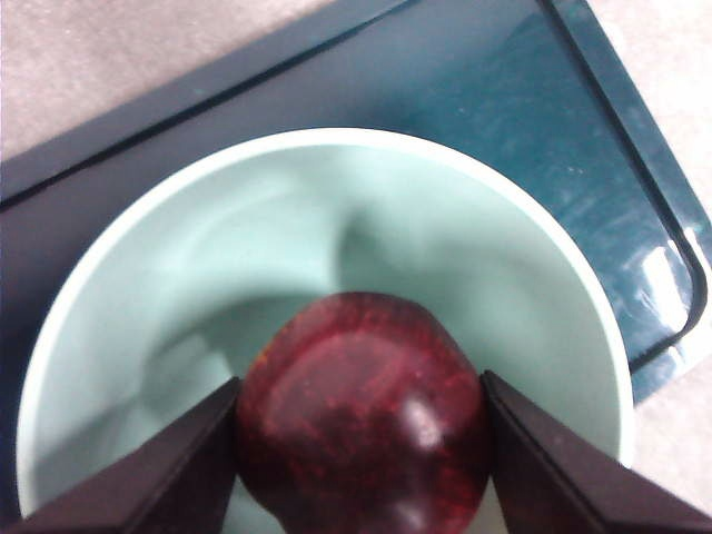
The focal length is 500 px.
Q: How much more remote from the camera is the point at <247, 98> than the point at <228, 220>, in millimetres? A rough figure will do. Digits only.
A: 36
Q: Please determine how far apart the point at <530, 493> and the point at <381, 219> are. I need it in millimetres. A rough figure will do. Digits only.
A: 78
Q: which one is more distant the point at <661, 392> or the point at <530, 493>
A: point at <661, 392>
Q: If I'm looking through this camera, how far away is the point at <476, 409>, in millimetres? A rough figure will do. Digits only.
A: 99
Q: The point at <381, 219> — depth, in millimetres? A rough figure will do. Digits only.
A: 140
Q: Work out how far the point at <216, 246> is from the camera's viewpoint. I need it in millimetres. A rough figure will do. Digits only.
A: 127
Q: Kindly provide the distance between the point at <247, 98> and the point at <228, 220>. I need it in millimetres. A rough figure will do. Digits only.
A: 55
